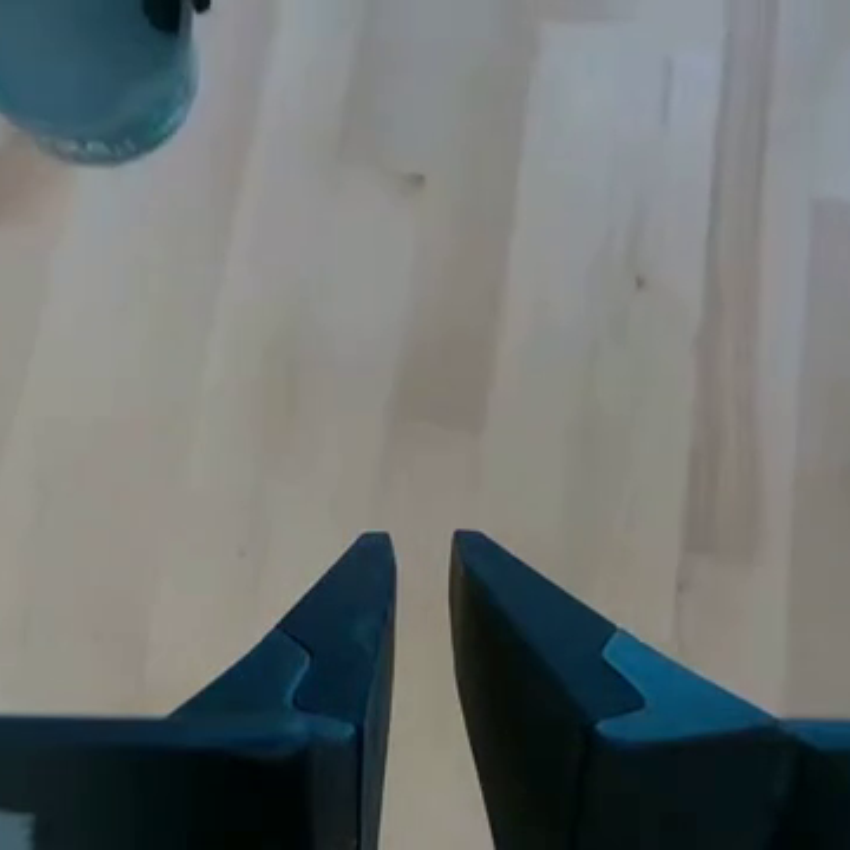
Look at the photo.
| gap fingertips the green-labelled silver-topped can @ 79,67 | 18.3 centimeters |
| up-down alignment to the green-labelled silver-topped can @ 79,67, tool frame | up 7.9 centimeters |
